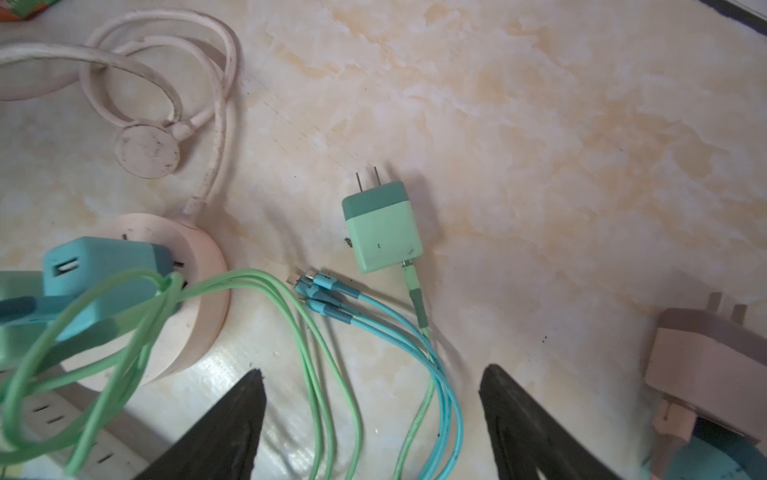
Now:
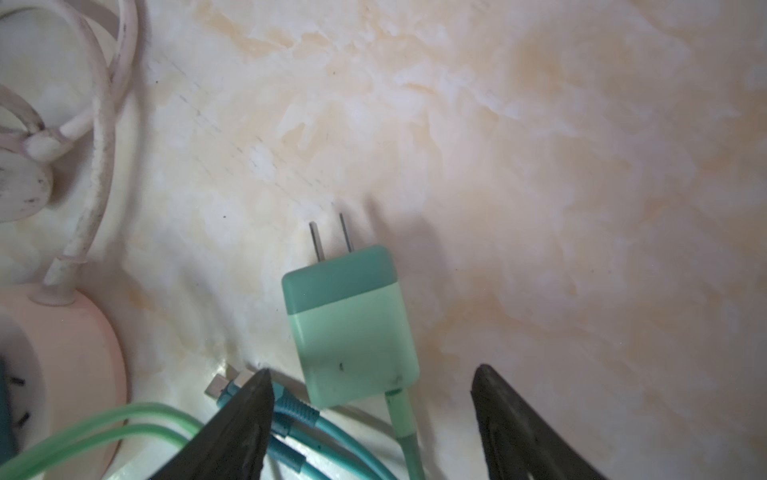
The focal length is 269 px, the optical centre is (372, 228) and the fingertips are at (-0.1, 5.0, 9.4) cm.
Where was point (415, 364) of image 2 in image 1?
[420, 245]
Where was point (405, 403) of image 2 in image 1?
[414, 272]
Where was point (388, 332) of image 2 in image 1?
[405, 225]
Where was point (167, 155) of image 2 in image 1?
[255, 139]
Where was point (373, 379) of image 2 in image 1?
[397, 251]
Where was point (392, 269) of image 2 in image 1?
[406, 193]
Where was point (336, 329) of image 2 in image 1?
[375, 225]
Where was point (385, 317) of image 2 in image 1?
[403, 217]
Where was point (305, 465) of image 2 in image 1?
[353, 319]
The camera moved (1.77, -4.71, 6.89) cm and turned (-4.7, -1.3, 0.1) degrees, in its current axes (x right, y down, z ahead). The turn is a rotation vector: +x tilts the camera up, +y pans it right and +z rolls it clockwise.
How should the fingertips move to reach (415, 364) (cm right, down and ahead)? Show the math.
Match in image 1: (420, 245)
Lens distortion: small
Corrected for the turn = (420, 245) rotated by (4.7, 1.3, -0.1) degrees = (426, 223)
Parallax in y = 223 - 364 = -141 px
Pixels from centre = 223 - 228 = -5 px
Depth = (focal length * move down - pixels from centre * move ahead) / parallax = (269 * (-4.71) - (-5) * 6.89) / (-141) = (-1266.99 - (-34.45)) / (-141) = -1232.54 / (-141) = 8.7 cm
Right of the camera ~ 1.4 cm
Down from the camera ~ 4.2 cm
Offset = (right, down, depth) - fingertips = (1.4, 4.2, 8.7) - (-0.1, 5.0, 9.4) = (1.5, -0.8, -0.7) cm
Between the fingers? maybe
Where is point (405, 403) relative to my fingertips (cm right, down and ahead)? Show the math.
Match in image 1: (414, 272)
Lens distortion: small
Corrected for the turn = (414, 272) rotated by (4.7, 1.3, -0.1) degrees = (420, 250)
Parallax in y = 250 - 403 = -153 px
Pixels from centre = 250 - 228 = 22 px
Depth = (focal length * move down - pixels from centre * move ahead) / parallax = (269 * (-4.71) - 22 * 6.89) / (-153) = (-1266.99 - 151.58) / (-153) = -1418.57 / (-153) = 9.3 cm
Right of the camera ~ 1.2 cm
Down from the camera ~ 5.7 cm
Offset = (right, down, depth) - fingertips = (1.2, 5.7, 9.3) - (-0.1, 5.0, 9.4) = (1.3, 0.7, -0.1) cm
Between the fingers? yes
